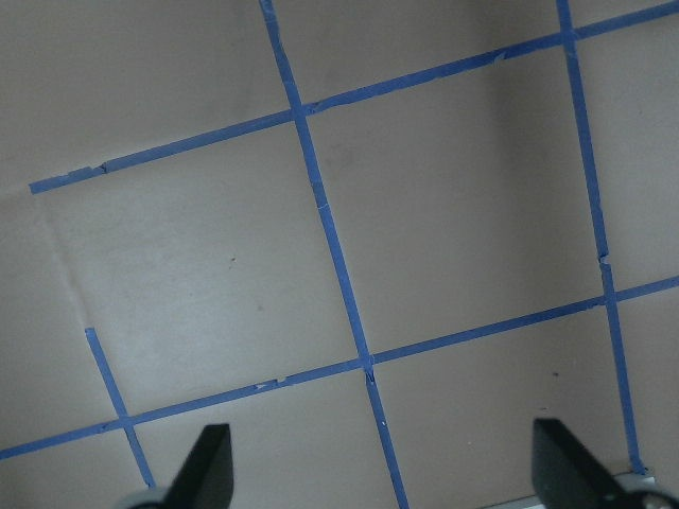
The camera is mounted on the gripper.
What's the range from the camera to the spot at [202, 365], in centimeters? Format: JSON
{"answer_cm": 48.0}

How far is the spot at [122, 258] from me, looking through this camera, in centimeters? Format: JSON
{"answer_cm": 45.8}

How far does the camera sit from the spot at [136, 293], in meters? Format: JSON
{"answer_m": 0.465}

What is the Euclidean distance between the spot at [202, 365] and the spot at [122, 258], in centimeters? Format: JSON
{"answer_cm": 12.6}

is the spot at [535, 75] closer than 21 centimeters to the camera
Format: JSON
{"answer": false}

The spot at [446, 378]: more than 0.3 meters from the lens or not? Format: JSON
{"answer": true}

